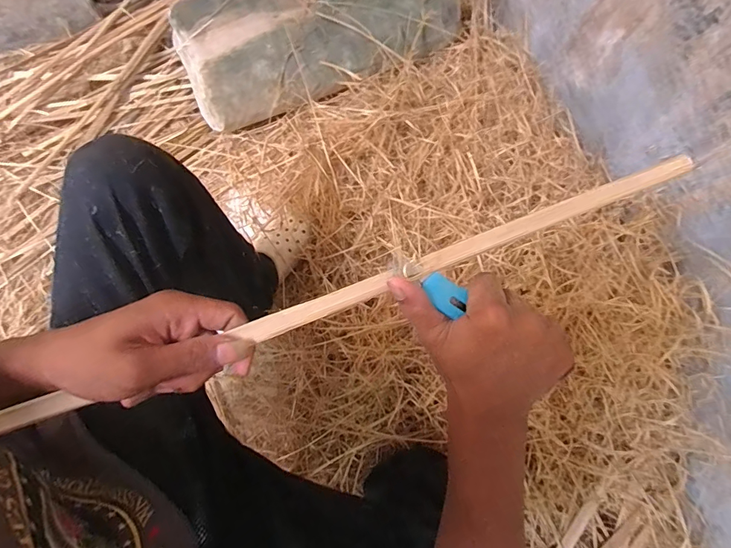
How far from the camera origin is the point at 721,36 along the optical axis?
1.701ft

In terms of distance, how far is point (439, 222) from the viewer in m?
0.805

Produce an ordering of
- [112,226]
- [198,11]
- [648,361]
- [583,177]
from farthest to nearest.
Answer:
[198,11]
[583,177]
[648,361]
[112,226]

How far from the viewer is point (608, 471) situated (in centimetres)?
69.7

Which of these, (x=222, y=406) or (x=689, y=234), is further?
(x=222, y=406)

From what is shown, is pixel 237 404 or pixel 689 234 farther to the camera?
pixel 237 404

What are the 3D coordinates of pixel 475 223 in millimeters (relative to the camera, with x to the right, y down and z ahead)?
(201, -94, 777)

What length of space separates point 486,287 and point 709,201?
1.614 ft

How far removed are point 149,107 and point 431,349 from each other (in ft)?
3.158

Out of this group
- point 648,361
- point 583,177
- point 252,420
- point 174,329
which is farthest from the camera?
point 252,420

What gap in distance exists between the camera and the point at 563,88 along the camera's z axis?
82.6cm

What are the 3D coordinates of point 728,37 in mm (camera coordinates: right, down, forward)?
(432, -281, 511)

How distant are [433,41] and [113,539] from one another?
40.60 inches

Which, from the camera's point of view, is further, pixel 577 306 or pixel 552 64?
pixel 552 64

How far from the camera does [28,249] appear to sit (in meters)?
0.860

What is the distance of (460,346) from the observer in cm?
28.6

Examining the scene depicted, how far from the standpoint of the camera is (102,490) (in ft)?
1.308

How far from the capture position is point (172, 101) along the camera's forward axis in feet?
3.156

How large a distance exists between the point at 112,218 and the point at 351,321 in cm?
42.8

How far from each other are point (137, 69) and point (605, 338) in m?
1.102

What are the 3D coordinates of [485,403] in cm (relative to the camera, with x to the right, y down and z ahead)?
(8.3, 9.0, 29.4)

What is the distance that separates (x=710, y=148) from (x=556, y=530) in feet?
2.103

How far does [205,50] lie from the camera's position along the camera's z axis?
894mm
